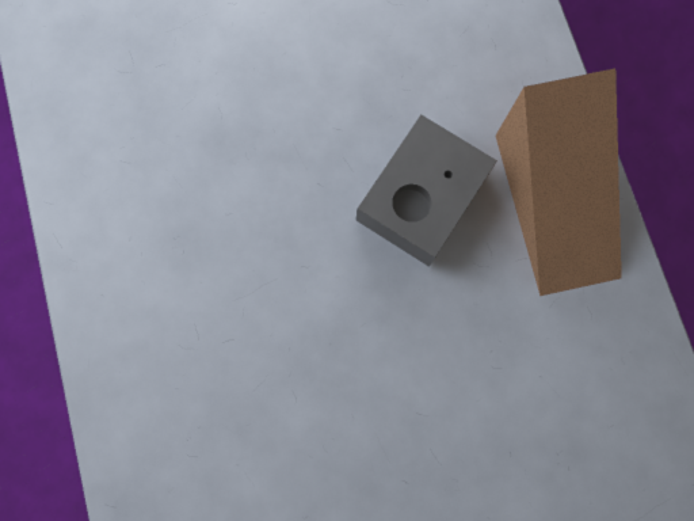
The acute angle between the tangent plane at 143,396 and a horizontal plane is 0 deg.
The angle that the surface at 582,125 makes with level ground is 33 deg.
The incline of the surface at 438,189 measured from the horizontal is 0 deg.
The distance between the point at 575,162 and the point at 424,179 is 12 centimetres.
